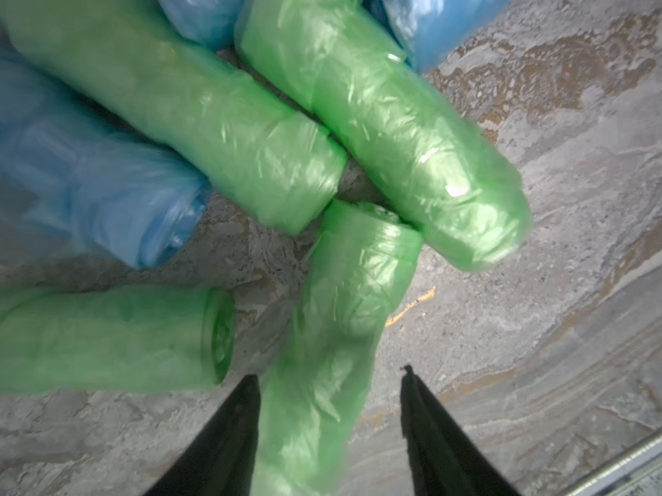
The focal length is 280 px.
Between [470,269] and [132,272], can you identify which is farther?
[132,272]

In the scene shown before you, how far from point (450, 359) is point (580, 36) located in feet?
0.470

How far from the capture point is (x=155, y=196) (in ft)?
0.288

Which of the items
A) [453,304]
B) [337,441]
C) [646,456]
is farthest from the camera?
[646,456]

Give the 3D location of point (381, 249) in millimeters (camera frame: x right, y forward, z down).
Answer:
(17, 95, 0)

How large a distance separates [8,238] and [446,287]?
198mm

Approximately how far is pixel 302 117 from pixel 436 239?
0.059 metres

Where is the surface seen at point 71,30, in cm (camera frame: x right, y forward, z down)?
(-7.1, 7.4, -5.6)

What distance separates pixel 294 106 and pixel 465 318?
12.0cm

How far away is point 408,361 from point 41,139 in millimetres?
163

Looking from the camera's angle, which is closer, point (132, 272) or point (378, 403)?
point (132, 272)

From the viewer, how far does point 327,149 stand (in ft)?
0.285

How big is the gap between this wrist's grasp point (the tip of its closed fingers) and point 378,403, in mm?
66

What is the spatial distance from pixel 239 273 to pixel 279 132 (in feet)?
0.224

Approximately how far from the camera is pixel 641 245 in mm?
132

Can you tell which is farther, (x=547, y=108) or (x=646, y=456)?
(x=646, y=456)

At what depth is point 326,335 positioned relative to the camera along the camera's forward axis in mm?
102

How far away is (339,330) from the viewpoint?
10.1 centimetres

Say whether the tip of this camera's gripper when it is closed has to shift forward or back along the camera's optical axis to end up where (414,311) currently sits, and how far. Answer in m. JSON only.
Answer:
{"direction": "forward", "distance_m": 0.039}

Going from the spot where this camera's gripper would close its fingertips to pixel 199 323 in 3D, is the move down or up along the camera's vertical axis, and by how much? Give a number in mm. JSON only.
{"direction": "up", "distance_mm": 20}

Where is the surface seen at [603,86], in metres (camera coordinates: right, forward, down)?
(0.114, 0.112, -0.063)

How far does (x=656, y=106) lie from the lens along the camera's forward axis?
0.115 meters

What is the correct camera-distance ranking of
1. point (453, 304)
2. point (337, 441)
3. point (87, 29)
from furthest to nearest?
point (453, 304)
point (337, 441)
point (87, 29)

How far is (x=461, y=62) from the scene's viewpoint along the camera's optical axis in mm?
108

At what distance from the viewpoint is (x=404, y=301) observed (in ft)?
0.444

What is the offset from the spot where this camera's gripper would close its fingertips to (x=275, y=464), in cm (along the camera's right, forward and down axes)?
(-2.2, 1.0, 3.0)

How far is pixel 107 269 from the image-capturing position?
0.127 meters
